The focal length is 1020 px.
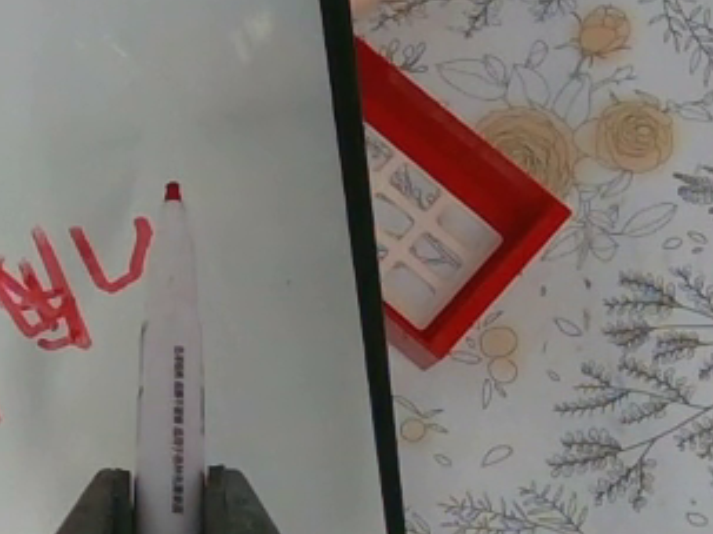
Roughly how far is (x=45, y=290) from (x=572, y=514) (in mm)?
213

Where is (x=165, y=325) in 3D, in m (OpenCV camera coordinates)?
(-0.030, 0.009, 0.158)

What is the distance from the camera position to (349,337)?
0.799 feet

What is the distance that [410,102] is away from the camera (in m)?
0.348

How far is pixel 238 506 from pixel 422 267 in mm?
246

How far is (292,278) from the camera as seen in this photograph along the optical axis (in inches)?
9.03

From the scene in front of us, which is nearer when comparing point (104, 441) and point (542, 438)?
point (104, 441)

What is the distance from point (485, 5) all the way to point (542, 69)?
31 millimetres

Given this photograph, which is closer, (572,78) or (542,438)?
(542,438)

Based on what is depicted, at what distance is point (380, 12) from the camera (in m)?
0.386

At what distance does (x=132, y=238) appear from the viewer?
0.212 meters

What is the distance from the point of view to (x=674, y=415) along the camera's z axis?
36.5 centimetres

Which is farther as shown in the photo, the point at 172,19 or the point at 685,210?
the point at 685,210

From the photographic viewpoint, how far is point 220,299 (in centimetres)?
22.6

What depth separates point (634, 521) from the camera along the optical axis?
35.6cm

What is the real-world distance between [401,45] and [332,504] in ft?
0.595

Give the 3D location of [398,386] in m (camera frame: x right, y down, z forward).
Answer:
(0.013, 0.042, 0.357)

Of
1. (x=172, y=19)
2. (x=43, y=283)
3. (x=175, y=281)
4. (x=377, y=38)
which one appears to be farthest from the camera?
(x=377, y=38)

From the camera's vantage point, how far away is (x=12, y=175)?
0.643ft

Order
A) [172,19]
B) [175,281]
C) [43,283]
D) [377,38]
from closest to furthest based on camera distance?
[175,281], [172,19], [43,283], [377,38]

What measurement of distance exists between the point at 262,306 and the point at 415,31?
0.185 m

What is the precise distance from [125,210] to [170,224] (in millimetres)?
28

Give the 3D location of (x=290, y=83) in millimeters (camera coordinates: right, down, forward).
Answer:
(-14, -35, 203)
